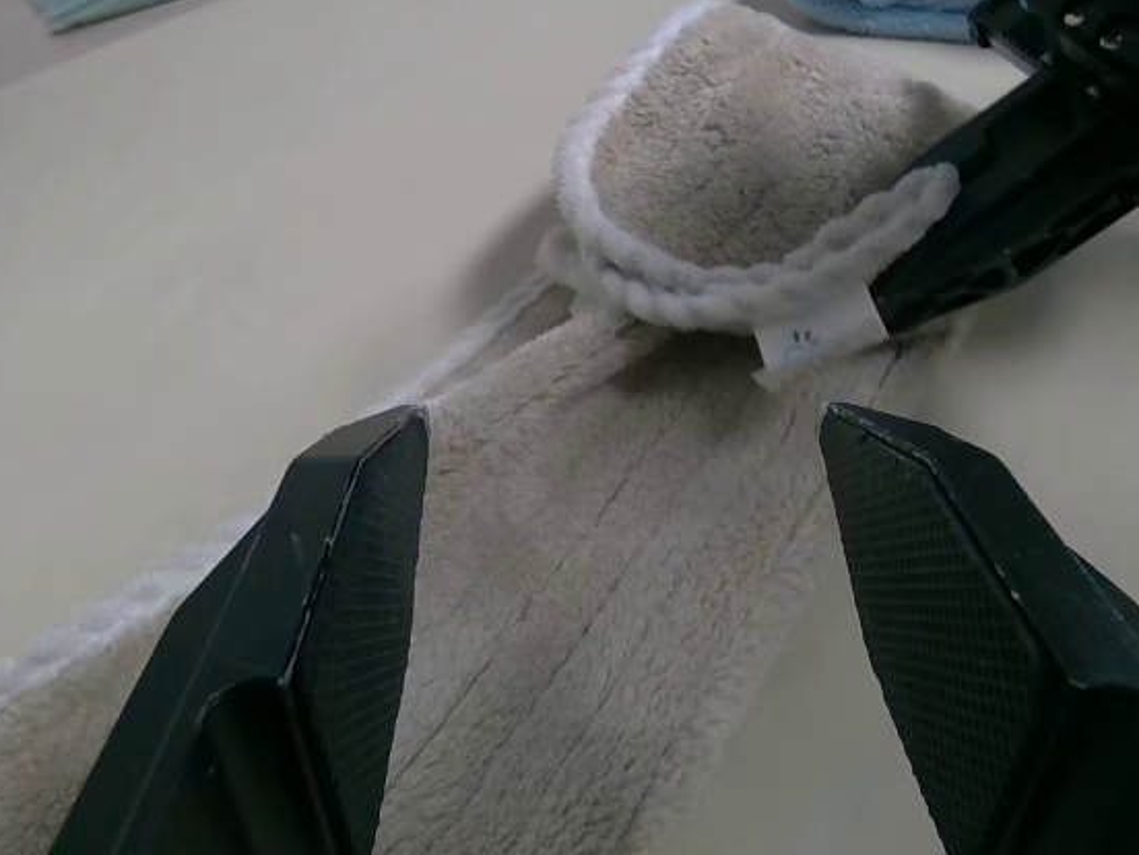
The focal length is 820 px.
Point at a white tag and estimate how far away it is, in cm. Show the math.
Location: (844, 323)
Edge pixels: (763, 355), (876, 310)
Size in the image = √((876 - 763)² + (355 - 310)²) = 122 px
Real size ≈ 2.4 cm
Depth = focal length × real size / size in the image = 820 × 2.4 / 122 = 16.1 cm
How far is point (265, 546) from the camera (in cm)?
6.8
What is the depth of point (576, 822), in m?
0.12
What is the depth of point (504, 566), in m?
0.15
